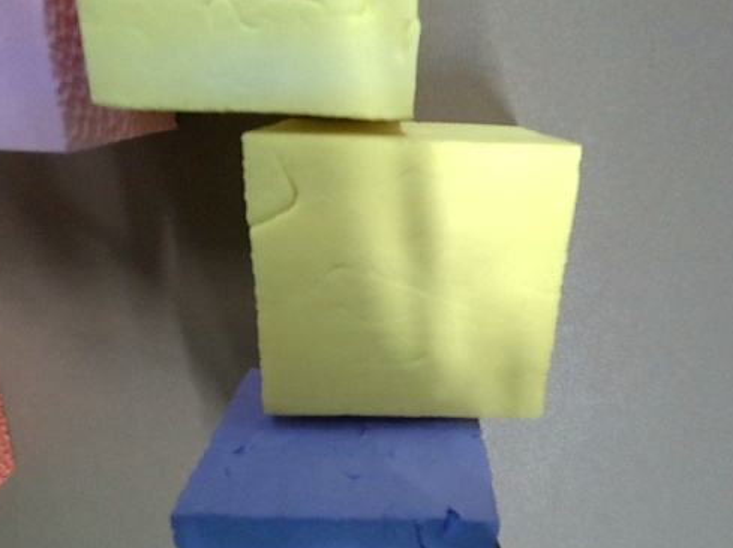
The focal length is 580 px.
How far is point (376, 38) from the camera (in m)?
0.099
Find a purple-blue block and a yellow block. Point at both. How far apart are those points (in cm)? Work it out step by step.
Purple-blue block: at (335, 538), depth ≈ 10.7 cm
Yellow block: at (408, 240), depth ≈ 11.2 cm
Offset in the image plane ≈ 5.7 cm
Depth offset = 11.2 − 10.7 = 0.5 cm
Distance = √(offset in the image plane² + depth offset²) = √(5.7² + 0.5²) = 5.7 cm
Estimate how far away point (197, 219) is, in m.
0.169
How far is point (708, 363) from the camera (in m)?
0.189
